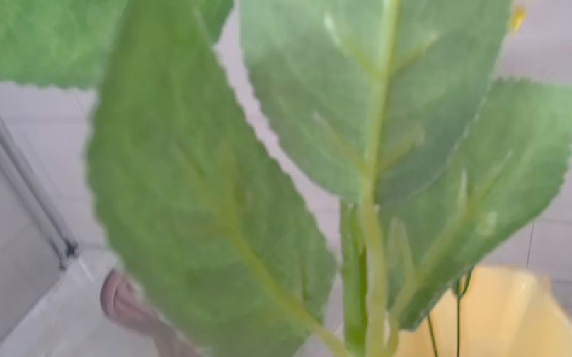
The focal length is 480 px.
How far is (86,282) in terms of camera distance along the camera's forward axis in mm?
765

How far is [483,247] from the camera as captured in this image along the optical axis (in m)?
0.077

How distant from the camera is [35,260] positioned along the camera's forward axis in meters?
0.829

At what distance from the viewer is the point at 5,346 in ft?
2.266

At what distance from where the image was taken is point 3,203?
2.653ft

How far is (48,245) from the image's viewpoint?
853 mm
